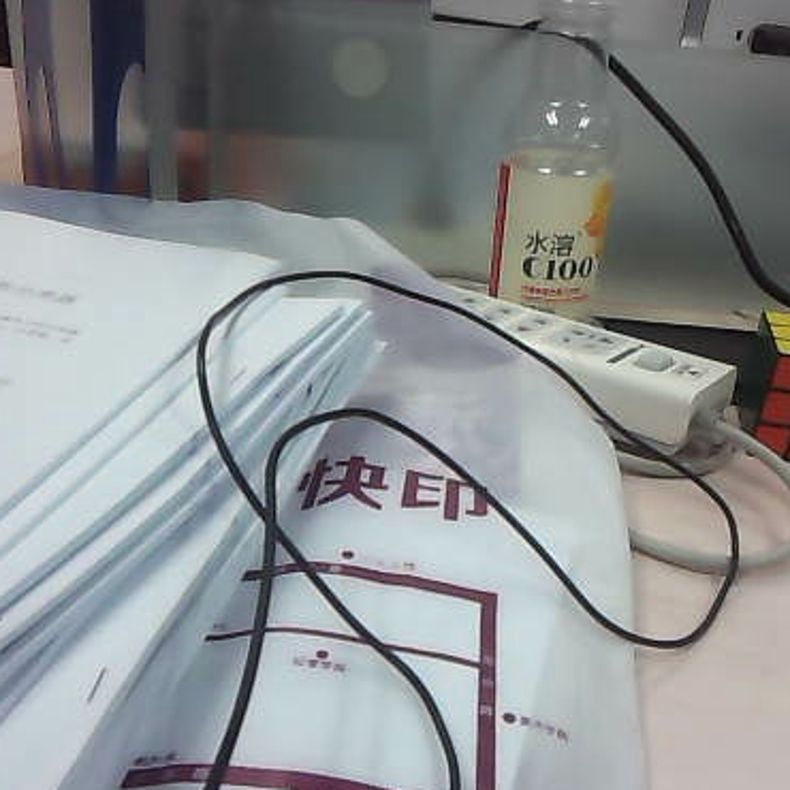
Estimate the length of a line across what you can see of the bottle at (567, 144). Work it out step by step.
Physical size ≈ 5.8 cm
Endpoints: (510, 139), (615, 149)
Size in the image = √((615 − 510)² + (149 − 139)²) = 105 px
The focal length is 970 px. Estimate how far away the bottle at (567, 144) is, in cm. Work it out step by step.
Depth = focal length × physical size ÷ size in the image = 970 × 5.8 ÷ 105 = 53.6 cm
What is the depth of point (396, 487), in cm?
37.8
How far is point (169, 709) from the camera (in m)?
0.27
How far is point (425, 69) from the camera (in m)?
0.60
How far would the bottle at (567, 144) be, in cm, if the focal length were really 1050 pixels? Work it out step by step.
Depth = focal length × physical size ÷ size in the image = 1050 × 5.8 ÷ 105 = 58.0 cm
